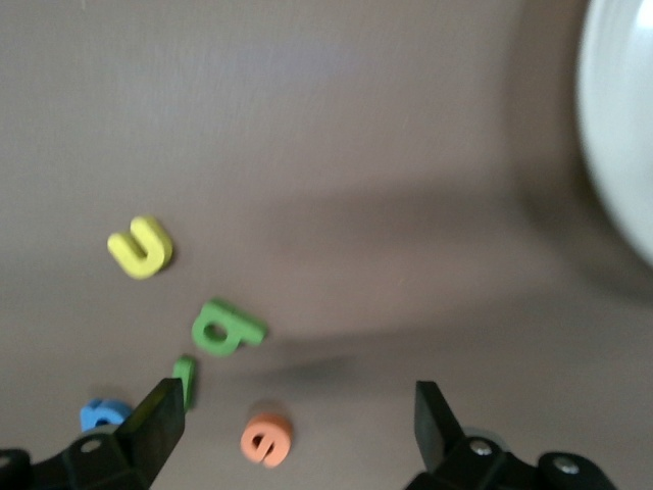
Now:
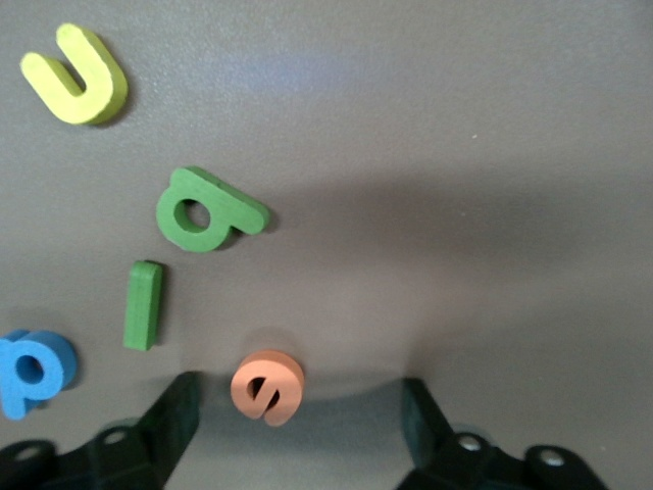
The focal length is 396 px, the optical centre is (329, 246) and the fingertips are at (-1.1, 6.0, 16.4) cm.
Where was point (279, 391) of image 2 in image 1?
[274, 443]
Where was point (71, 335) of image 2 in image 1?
[130, 403]
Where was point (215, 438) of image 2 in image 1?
[230, 477]
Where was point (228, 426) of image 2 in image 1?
[238, 468]
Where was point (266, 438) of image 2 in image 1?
[265, 476]
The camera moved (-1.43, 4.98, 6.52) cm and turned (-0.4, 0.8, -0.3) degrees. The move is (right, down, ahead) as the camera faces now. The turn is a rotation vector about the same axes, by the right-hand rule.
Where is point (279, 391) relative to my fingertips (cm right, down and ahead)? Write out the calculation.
Same point in image 1: (274, 443)
Lens distortion: small
Corrected for the turn = (274, 443) rotated by (0.4, -0.8, 0.3) degrees = (268, 440)
Disparity in y = 440 − 391 = 49 px
Pixels from centre = 440 − 246 = 194 px
Depth = (focal length × move down − pixels from centre × move ahead) ÷ disparity = (396 × 4.98 − 194 × 6.52) ÷ 49 = (1972.08 − 1264.88) ÷ 49 = 707.2 ÷ 49 = 14.4 cm
Right of the camera = (x − centre x) × depth ÷ focal length = (279 − 329) × 14.4 ÷ 396 = -1.8 cm
Down from the camera = (y − centre y) × depth ÷ focal length = (391 − 246) × 14.4 ÷ 396 = 5.3 cm
From the fingertips = (right, down, depth) − fingertips = (-1.8, 5.3, 14.4) − (-1.1, 6.0, 16.4) = (-0.7, -0.7, -2.0) cm
Would the fingertips close on that exact spot? yes
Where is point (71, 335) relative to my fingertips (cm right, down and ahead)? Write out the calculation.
Same point in image 1: (130, 403)
Lens distortion: small
Corrected for the turn = (130, 403) rotated by (0.4, -0.8, 0.3) degrees = (123, 400)
Disparity in y = 400 − 335 = 65 px
Pixels from centre = 400 − 246 = 154 px
Depth = (focal length × move down − pixels from centre × move ahead) ÷ disparity = (396 × 4.98 − 154 × 6.52) ÷ 65 = (1972.08 − 1004.08) ÷ 65 = 968 ÷ 65 = 14.9 cm
Right of the camera = (x − centre x) × depth ÷ focal length = (71 − 329) × 14.9 ÷ 396 = -9.7 cm
Down from the camera = (y − centre y) × depth ÷ focal length = (335 − 246) × 14.9 ÷ 396 = 3.3 cm
From the fingertips = (right, down, depth) − fingertips = (-9.7, 3.3, 14.9) − (-1.1, 6.0, 16.4) = (-8.6, -2.7, -1.5) cm
Would the fingertips close on that exact spot? no
